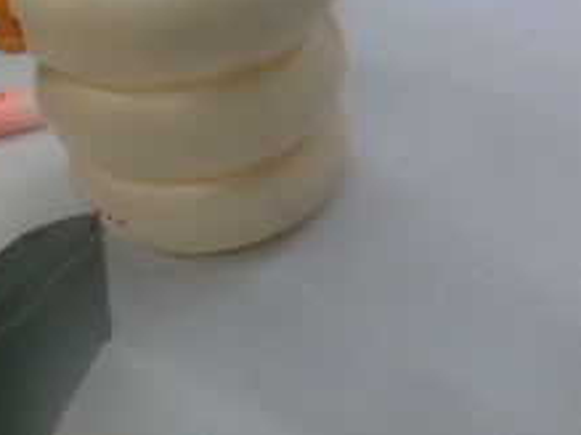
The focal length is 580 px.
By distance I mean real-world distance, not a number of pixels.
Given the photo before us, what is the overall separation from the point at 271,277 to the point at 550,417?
9.0 cm

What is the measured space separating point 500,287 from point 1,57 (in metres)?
0.295

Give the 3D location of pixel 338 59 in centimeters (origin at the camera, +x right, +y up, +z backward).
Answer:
(1.5, 5.0, -17.9)

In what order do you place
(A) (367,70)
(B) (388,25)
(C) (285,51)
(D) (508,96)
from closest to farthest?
(C) (285,51) → (D) (508,96) → (A) (367,70) → (B) (388,25)

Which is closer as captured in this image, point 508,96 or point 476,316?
point 476,316

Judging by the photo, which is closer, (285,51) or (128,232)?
(285,51)

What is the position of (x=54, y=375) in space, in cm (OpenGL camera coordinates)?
(-3.1, -2.1, -7.7)

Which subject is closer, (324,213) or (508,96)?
(324,213)

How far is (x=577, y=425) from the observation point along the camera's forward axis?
0.469ft

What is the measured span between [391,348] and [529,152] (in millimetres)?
108

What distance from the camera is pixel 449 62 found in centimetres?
28.0

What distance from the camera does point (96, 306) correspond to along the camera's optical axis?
8.9 cm

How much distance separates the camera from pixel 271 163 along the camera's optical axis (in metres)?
0.176

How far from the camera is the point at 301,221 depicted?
207 millimetres

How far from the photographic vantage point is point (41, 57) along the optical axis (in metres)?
0.151

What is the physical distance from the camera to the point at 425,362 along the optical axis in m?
0.160

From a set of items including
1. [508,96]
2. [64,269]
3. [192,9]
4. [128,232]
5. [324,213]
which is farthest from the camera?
[508,96]

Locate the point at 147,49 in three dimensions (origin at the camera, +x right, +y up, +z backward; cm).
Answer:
(-3.5, 4.1, -14.1)

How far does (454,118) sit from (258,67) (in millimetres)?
120

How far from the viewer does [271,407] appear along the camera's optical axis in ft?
0.505

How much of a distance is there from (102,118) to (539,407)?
139 mm

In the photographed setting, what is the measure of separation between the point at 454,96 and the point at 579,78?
60 mm

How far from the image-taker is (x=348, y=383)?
0.517 ft
